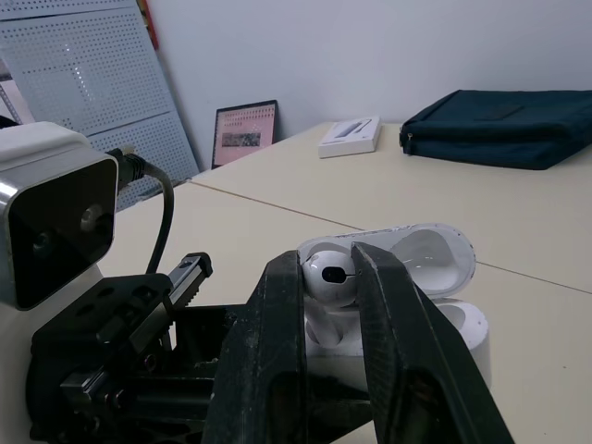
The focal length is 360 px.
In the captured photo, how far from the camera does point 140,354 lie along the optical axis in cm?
11.5

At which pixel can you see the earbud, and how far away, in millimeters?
[329, 274], 90 millimeters

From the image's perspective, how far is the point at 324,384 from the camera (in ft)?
0.312

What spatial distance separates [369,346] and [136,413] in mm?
75

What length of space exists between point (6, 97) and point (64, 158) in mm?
1215

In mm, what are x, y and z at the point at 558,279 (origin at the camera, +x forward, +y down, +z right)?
(267, 42, 197)

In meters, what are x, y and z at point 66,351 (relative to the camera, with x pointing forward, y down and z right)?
(0.102, 0.037, -0.066)

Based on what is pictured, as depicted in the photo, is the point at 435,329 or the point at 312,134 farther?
the point at 312,134

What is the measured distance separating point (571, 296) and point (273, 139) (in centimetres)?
79.1

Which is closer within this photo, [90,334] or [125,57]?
[90,334]

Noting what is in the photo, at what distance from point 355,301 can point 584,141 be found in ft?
1.539

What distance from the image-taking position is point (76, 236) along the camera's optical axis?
106 mm

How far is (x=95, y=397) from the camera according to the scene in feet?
0.327

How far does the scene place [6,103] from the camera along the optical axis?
100.3cm

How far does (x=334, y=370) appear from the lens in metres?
0.093

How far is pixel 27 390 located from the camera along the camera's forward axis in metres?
0.104

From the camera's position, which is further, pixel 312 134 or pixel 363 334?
pixel 312 134

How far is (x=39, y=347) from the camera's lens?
0.336 ft
